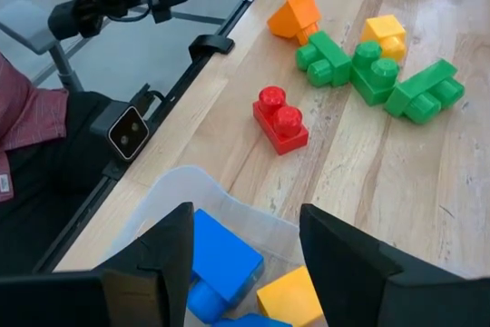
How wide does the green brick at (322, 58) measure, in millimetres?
62 millimeters

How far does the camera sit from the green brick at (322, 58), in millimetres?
322 millimeters

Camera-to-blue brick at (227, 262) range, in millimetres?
204 millimeters

